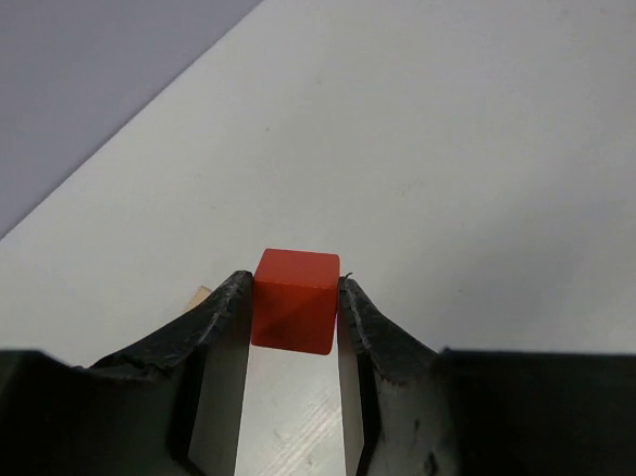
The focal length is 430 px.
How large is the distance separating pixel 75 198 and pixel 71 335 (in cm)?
16.0

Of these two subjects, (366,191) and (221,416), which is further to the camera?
(366,191)

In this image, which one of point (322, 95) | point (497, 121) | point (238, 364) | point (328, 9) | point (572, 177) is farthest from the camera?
point (328, 9)

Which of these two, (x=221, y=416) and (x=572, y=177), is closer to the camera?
(x=221, y=416)

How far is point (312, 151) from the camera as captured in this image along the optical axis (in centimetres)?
46.3

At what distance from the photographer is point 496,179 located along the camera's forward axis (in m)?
0.421

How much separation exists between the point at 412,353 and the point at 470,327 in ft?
1.082

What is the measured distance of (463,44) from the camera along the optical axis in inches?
18.57

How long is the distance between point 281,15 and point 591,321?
1.555ft

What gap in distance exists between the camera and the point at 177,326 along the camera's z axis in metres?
0.097

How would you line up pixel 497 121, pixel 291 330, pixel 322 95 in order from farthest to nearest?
pixel 322 95
pixel 497 121
pixel 291 330

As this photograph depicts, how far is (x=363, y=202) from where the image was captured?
17.15 inches

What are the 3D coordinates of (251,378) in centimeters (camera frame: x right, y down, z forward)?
(-6.3, 13.3, 40.2)

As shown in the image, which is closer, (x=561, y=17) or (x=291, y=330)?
(x=291, y=330)

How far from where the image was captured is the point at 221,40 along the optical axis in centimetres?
52.8

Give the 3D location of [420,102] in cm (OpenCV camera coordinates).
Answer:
(10.9, -14.5, 45.9)

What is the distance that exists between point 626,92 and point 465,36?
0.171 meters

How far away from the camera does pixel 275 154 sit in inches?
18.45

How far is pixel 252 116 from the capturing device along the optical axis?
48.8cm

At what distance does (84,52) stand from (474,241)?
43.1cm

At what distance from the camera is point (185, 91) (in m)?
0.514

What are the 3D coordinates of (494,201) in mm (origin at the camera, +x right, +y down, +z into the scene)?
(170, -35, 415)

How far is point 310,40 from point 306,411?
41.0 centimetres
